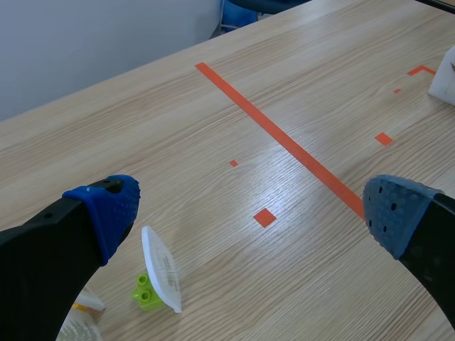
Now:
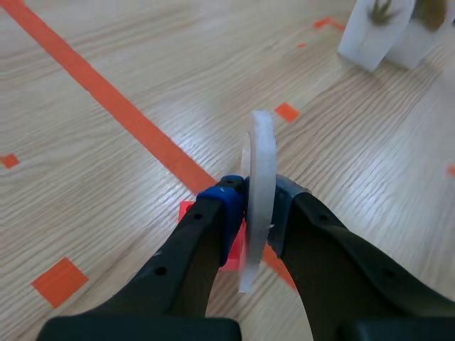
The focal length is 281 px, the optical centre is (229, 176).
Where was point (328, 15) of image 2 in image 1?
[422, 63]
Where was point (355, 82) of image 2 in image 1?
[440, 116]
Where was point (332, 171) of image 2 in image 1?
[414, 177]
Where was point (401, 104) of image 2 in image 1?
out of view
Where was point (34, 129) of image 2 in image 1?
[241, 148]
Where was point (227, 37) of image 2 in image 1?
[341, 89]
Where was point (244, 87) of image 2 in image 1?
[353, 123]
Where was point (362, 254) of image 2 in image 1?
on the gripper
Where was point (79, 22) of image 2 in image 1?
[252, 87]
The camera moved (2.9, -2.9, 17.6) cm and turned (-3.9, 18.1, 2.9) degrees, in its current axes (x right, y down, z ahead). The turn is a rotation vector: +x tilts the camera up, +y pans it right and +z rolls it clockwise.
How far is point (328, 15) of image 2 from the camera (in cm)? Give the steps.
In image 1: (422, 63)
Lens distortion: small
With the camera's turn undone = (422, 63) rotated by (3.9, -18.1, -2.9) degrees = (310, 51)
Disparity in y = 51 − 15 = 36 px
Pixels from centre = 51 − 176 = -125 px
Depth = (focal length × move down − pixels from centre × move ahead) ÷ disparity = (281 × (-2.9) − (-125) × 17.6) ÷ 36 = (-814.9 − (-2200)) ÷ 36 = 1385.1 ÷ 36 = 38.5 cm
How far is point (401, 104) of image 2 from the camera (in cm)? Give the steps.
In image 1: out of view, so can't triangulate
Depth by eye ≈ 30.2 cm
